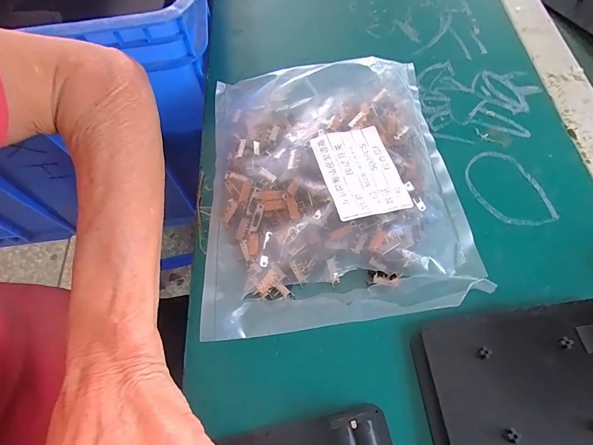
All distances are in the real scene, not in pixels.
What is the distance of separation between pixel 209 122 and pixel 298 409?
0.747 feet

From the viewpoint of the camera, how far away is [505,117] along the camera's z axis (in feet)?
0.944

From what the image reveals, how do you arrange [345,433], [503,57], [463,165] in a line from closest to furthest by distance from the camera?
[345,433] < [463,165] < [503,57]

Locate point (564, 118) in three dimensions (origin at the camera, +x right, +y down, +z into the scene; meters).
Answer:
(0.219, -0.084, 0.285)

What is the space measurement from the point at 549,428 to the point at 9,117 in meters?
0.347

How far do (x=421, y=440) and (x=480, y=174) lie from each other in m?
0.187

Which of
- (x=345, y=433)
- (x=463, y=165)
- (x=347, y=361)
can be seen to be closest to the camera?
(x=345, y=433)

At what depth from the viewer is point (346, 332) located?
217 millimetres

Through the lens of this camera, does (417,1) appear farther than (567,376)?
Yes

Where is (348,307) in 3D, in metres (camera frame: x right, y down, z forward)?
(0.033, 0.054, 0.221)

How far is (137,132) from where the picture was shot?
0.227 metres

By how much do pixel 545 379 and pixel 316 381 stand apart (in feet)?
0.413

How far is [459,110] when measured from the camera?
0.295m

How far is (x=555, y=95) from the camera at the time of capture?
0.297 m

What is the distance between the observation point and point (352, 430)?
7.18 inches

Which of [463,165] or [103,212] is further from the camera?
[463,165]

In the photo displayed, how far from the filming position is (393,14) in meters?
0.357

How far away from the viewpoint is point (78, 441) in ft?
0.486

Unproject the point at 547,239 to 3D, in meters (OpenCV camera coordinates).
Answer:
(0.173, 0.011, 0.239)

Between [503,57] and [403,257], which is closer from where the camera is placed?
[403,257]

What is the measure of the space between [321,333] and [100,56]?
23.7 centimetres

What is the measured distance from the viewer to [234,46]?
35.4 cm

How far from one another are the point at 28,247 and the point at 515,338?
1317 millimetres
